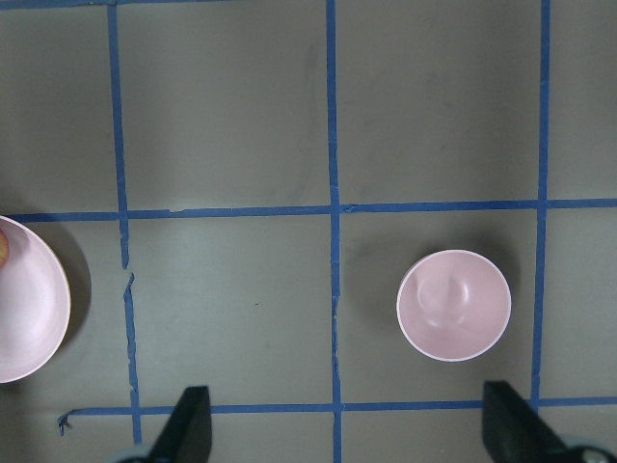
lateral move to align with the bowl at column 453, row 301: Right 15.2cm
distance from camera to the bowl at column 453, row 301: 52.5cm
